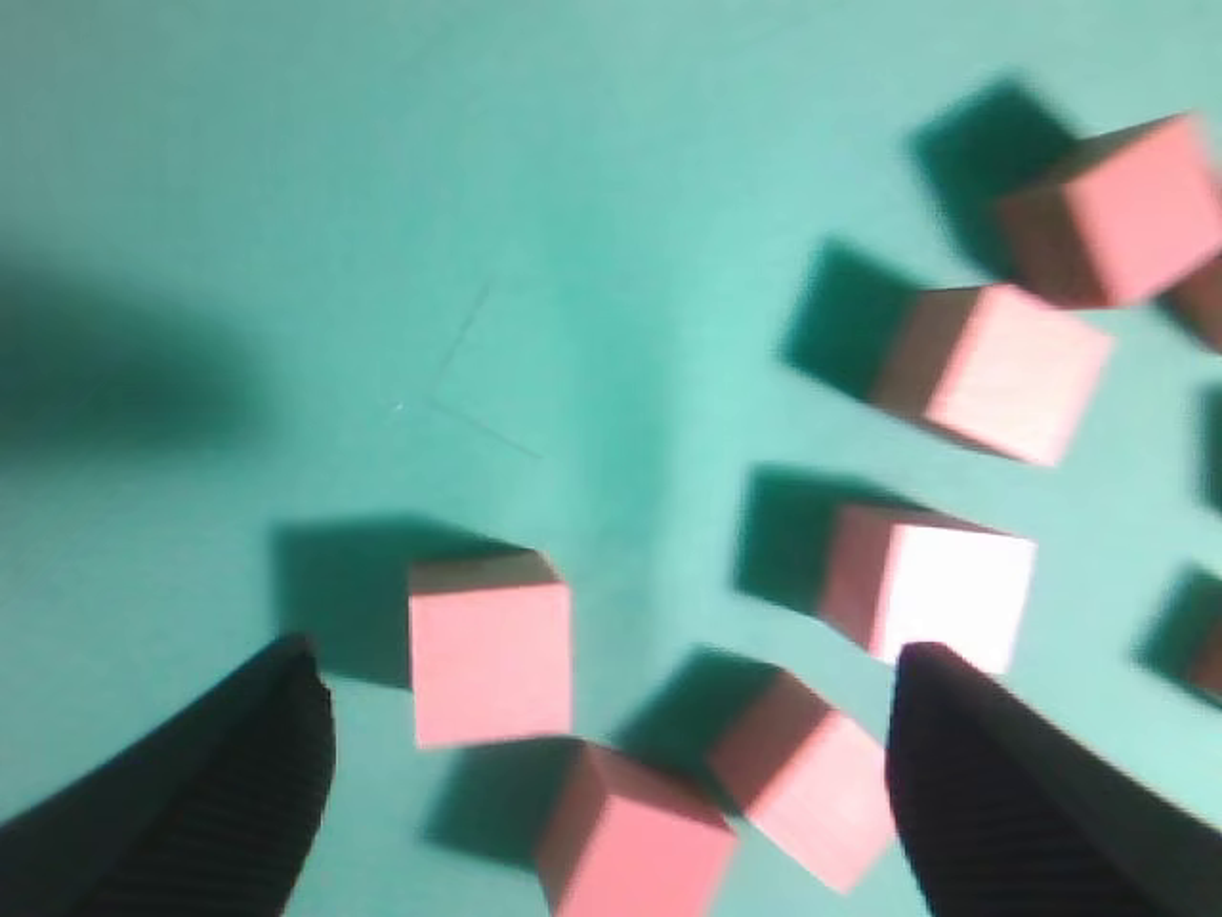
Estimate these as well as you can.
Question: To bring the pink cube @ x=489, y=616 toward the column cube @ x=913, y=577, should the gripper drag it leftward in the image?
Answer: no

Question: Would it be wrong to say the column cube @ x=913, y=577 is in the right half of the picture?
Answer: no

